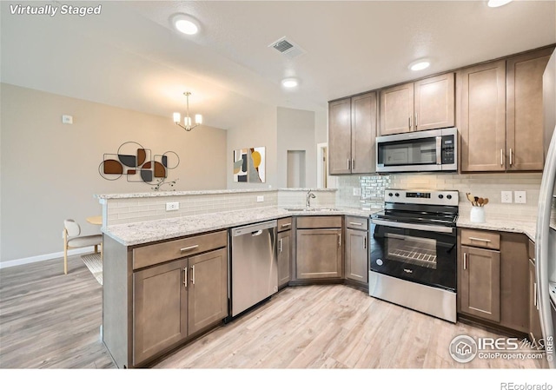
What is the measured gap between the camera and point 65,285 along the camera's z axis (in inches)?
115

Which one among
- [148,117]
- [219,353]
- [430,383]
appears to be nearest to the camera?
[430,383]

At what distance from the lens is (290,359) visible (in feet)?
5.43

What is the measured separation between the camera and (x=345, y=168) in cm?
303

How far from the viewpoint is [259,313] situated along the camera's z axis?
2.25m

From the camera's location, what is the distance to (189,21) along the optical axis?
166 cm

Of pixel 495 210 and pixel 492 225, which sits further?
pixel 495 210

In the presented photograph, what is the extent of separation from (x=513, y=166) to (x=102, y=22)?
14.0ft

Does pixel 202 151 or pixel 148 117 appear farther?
pixel 202 151

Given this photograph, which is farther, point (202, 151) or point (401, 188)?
point (202, 151)

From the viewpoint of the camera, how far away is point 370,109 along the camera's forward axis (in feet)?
9.29

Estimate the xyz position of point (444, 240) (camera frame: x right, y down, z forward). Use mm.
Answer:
(1494, 406, 2109)

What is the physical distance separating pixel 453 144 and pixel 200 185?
18.7 feet

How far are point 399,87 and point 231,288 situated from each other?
2.74 meters

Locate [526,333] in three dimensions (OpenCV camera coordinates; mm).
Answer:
(1924, 1078, 1822)

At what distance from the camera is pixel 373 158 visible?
2812 millimetres

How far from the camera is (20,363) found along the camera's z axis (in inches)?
64.5

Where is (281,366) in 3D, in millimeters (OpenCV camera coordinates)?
(21, 1163, 1596)

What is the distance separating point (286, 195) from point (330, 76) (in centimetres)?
160

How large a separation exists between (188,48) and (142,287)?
2764 mm

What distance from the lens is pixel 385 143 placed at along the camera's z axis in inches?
104

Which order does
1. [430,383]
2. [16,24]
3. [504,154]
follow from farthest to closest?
1. [16,24]
2. [504,154]
3. [430,383]

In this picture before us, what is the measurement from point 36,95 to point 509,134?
6.30 m
